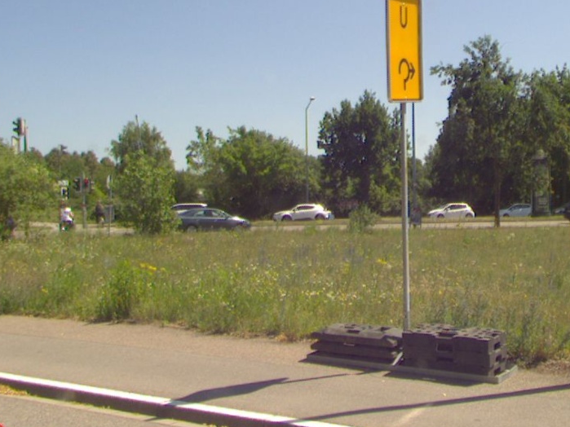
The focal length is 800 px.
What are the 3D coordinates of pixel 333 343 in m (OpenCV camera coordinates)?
(0.46, 1.14, 7.27)

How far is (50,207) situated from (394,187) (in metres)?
53.7

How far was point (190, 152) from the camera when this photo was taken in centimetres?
7176

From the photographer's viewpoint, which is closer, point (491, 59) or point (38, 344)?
point (38, 344)

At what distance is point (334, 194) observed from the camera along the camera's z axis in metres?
71.7

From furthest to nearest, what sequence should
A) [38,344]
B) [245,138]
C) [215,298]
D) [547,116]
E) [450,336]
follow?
1. [245,138]
2. [547,116]
3. [215,298]
4. [38,344]
5. [450,336]

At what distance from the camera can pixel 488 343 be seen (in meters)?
6.32

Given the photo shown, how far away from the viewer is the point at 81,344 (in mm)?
8601

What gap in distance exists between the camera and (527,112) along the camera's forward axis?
149 ft

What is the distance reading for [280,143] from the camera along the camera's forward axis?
68563mm

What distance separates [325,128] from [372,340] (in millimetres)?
63401

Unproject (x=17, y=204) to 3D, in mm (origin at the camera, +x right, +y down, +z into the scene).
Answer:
(-9055, -283, 28246)

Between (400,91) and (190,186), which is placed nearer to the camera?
(400,91)

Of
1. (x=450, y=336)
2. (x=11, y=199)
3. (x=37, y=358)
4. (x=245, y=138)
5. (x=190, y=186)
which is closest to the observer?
(x=450, y=336)

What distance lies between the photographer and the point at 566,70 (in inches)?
2825

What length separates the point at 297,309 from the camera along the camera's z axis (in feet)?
29.6

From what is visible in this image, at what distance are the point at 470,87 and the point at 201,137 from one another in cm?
3355

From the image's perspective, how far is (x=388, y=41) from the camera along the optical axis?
6556 millimetres

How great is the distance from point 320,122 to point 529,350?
209ft

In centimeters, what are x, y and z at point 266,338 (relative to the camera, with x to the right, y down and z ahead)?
(-19, 128, 857)

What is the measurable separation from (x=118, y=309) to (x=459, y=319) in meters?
4.60

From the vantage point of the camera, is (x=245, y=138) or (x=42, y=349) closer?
(x=42, y=349)

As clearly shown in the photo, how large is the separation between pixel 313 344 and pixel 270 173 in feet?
199
